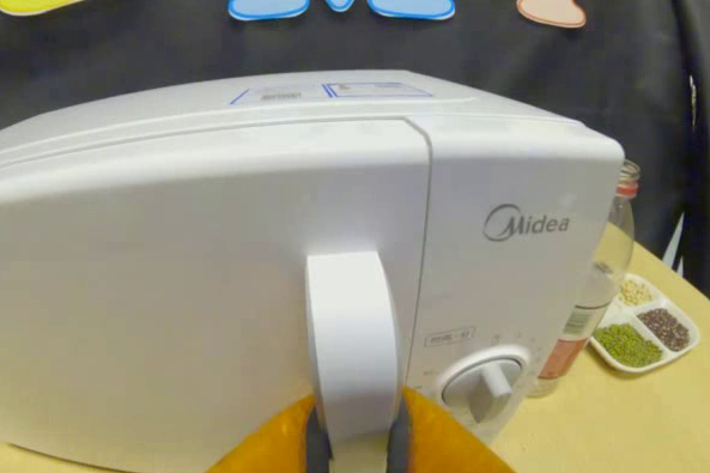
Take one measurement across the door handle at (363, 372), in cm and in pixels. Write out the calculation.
True span ≈ 2.1 cm
Opposite edges: (313, 377), (398, 369)
Apparent span = √((398 − 313)² + (377 − 369)²) = 85 px
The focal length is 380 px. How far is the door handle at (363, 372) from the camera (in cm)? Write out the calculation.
Depth = focal length × true span ÷ apparent span = 380 × 2.1 ÷ 85 = 9.4 cm
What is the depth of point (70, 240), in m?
0.089
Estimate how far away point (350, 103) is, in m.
0.131
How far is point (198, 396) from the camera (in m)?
0.130
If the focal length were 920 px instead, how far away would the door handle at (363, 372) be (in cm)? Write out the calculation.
Depth = focal length × true span ÷ apparent span = 920 × 2.1 ÷ 85 = 22.7 cm
